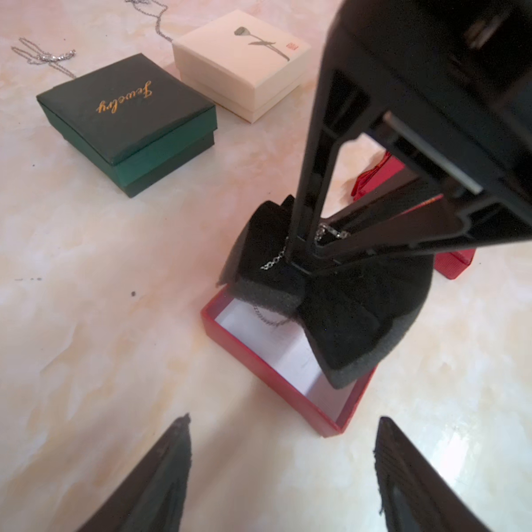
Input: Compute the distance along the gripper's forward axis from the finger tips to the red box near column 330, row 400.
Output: Approx. 1.8 inches.
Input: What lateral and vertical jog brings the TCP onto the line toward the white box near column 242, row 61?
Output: Left: 1.4 inches, up: 4.5 inches.
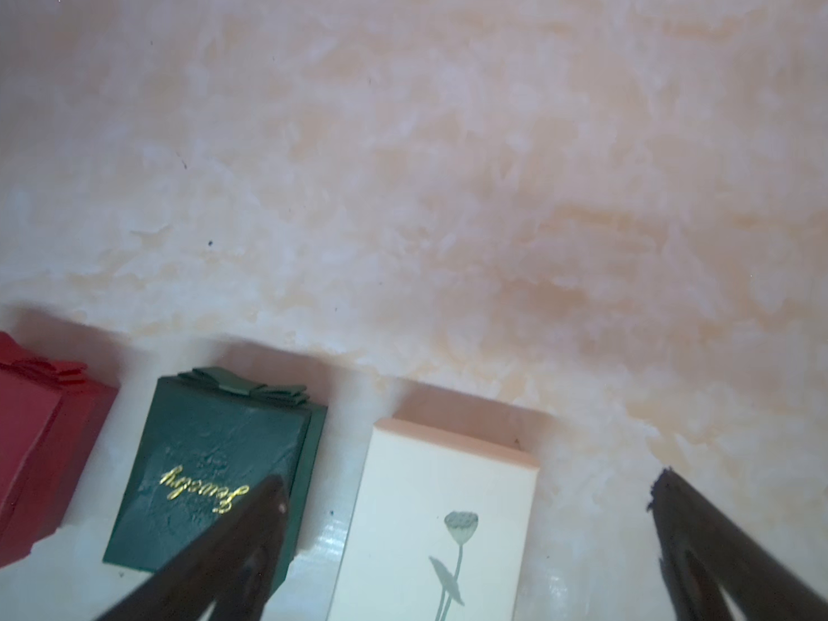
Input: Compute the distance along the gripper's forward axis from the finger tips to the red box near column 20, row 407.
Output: Approx. 3.2 inches.
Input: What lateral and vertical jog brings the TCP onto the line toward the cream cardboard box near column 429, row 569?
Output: Left: 0.7 inches, down: 4.1 inches.
